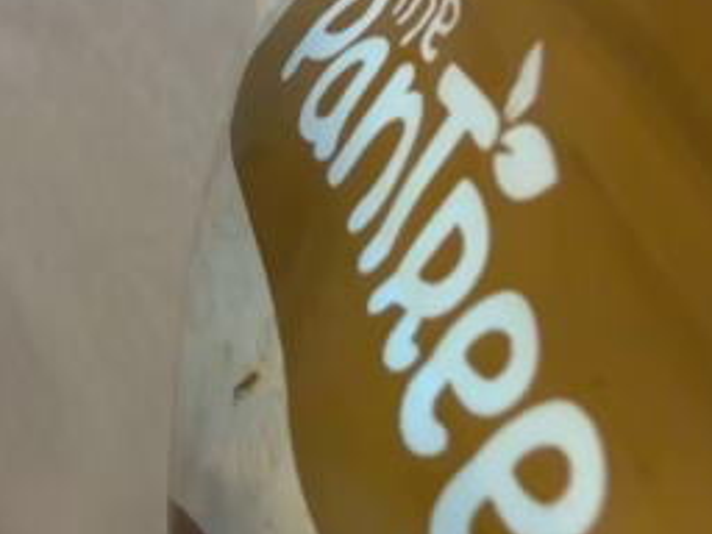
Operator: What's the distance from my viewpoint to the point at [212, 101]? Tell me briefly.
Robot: The camera sees the point at [212, 101] at a depth of 25 centimetres.
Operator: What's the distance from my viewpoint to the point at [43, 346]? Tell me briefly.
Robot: The camera sees the point at [43, 346] at a depth of 27 centimetres.
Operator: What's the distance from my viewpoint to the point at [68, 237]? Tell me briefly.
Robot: The camera sees the point at [68, 237] at a depth of 26 centimetres.
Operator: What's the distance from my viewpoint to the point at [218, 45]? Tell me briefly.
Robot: The camera sees the point at [218, 45] at a depth of 25 centimetres.
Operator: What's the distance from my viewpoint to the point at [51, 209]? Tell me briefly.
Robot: The camera sees the point at [51, 209] at a depth of 26 centimetres.
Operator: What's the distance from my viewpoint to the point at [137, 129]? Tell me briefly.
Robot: The camera sees the point at [137, 129] at a depth of 26 centimetres.
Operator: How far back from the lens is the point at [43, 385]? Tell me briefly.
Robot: The point at [43, 385] sits 27 centimetres from the camera.
